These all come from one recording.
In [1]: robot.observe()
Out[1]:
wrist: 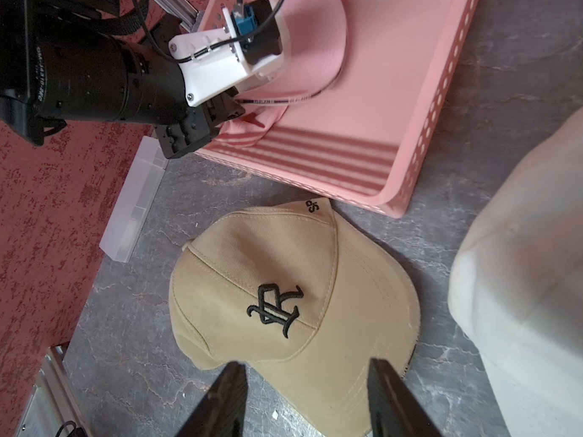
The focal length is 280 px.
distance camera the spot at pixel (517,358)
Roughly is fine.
In this image, the depth of the spot at pixel (517,358) is roughly 162 mm.
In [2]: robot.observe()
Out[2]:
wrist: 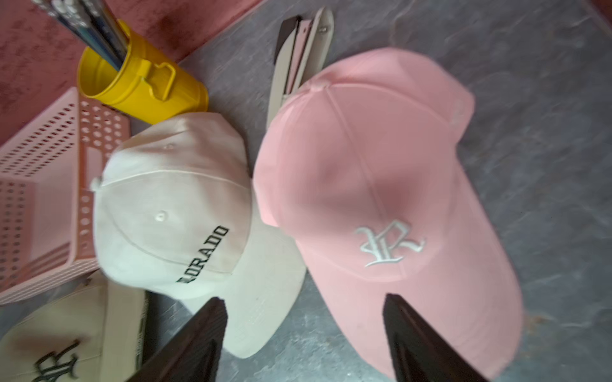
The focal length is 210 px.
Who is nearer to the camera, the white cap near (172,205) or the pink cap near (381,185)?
Checking the white cap near (172,205) against the pink cap near (381,185), the one with less depth is the pink cap.
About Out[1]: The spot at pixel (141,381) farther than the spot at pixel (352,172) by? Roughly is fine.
Along the optical axis, the spot at pixel (141,381) is offset behind the spot at pixel (352,172) by 122 mm.
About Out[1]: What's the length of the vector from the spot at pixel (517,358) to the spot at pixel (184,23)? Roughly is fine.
The spot at pixel (184,23) lies at a distance from the spot at pixel (517,358) of about 766 mm.
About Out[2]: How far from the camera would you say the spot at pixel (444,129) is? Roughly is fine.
The camera sees the spot at pixel (444,129) at a depth of 150 mm.
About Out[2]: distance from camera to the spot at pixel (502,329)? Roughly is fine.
Along the camera's viewing axis, the spot at pixel (502,329) is 174 mm out.
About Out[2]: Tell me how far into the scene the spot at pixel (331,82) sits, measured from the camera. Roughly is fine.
The spot at pixel (331,82) has a depth from the camera of 156 mm.
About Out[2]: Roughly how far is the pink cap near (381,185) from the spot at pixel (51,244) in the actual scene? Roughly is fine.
A straight line from the pink cap near (381,185) to the spot at pixel (51,244) would be 648 mm long.
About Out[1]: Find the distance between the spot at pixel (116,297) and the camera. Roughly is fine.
The camera sees the spot at pixel (116,297) at a depth of 513 mm.
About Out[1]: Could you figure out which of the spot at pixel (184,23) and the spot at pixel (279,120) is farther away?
Of the pair the spot at pixel (184,23) and the spot at pixel (279,120), the one farther out is the spot at pixel (184,23).
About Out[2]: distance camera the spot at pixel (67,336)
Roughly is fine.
The spot at pixel (67,336) sits 288 mm from the camera.
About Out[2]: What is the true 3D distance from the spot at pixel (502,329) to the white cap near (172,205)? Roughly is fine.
distance from the spot at pixel (502,329) to the white cap near (172,205) is roughly 294 mm
